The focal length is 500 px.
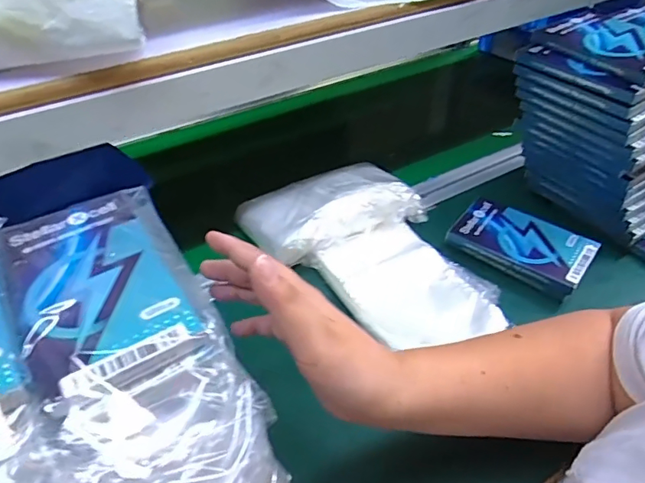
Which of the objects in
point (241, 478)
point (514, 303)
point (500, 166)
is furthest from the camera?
point (500, 166)

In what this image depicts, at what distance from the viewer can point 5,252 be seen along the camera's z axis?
0.948 feet

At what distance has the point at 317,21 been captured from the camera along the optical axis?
1.437ft

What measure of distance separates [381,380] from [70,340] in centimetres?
16.7

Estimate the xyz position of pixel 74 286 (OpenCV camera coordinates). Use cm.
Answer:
(-13.4, 2.4, 27.2)

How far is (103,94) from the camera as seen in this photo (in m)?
0.370

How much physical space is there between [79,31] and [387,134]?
0.618 m

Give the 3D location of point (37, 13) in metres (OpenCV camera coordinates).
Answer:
(-0.184, -0.147, 0.323)

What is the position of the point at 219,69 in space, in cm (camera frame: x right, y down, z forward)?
(-8.2, -13.7, 39.9)

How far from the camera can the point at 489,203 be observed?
0.568 meters

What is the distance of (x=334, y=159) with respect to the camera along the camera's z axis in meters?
0.743

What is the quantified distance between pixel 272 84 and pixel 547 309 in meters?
0.341

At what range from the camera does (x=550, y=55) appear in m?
0.511

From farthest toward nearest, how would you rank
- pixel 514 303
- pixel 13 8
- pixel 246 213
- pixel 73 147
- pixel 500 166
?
pixel 500 166
pixel 246 213
pixel 514 303
pixel 73 147
pixel 13 8

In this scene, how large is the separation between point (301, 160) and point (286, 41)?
30.8 cm

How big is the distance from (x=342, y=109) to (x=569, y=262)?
0.424m

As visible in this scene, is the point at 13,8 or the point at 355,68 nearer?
the point at 13,8

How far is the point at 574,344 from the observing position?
0.346 m

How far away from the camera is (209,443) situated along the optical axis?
0.258m

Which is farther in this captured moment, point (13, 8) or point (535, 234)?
point (535, 234)

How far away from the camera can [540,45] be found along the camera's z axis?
52.3 centimetres

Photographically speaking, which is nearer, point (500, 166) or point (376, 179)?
point (376, 179)

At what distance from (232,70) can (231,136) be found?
30.2 cm
